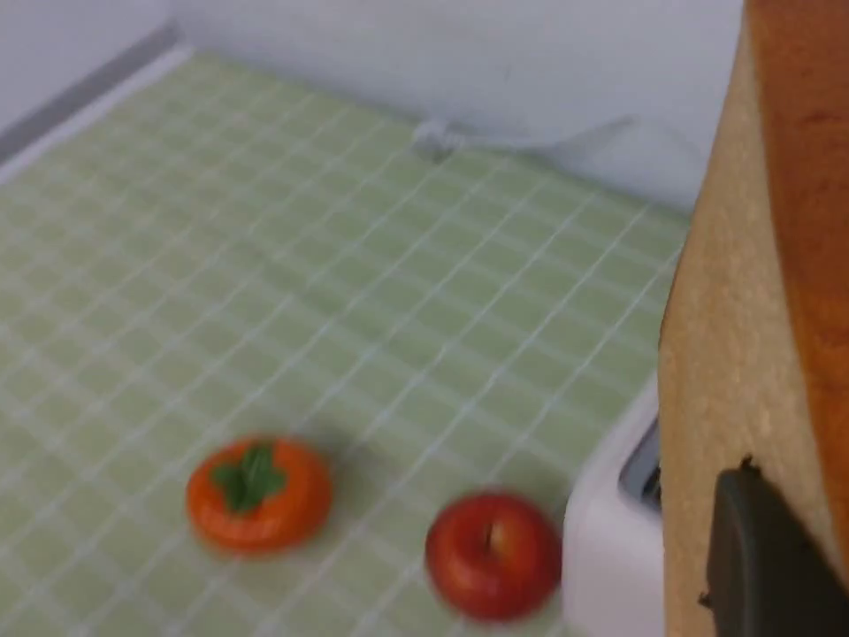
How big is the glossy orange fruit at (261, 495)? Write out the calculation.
Physical size ≈ 9.1 cm
Edge pixels: (186, 495), (331, 495)
Size in the image = 331 − 186 = 145 px
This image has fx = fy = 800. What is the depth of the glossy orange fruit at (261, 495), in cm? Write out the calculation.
Distance from the camera = focal length × physical size / size in the image = 800 × 9.1 / 145 = 50.2 cm
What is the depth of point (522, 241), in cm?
69.8
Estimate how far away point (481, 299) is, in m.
0.664
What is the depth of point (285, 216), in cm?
77.4
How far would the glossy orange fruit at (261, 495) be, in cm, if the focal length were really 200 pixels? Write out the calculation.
Distance from the camera = focal length × physical size / size in the image = 200 × 9.1 / 145 = 12.6 cm
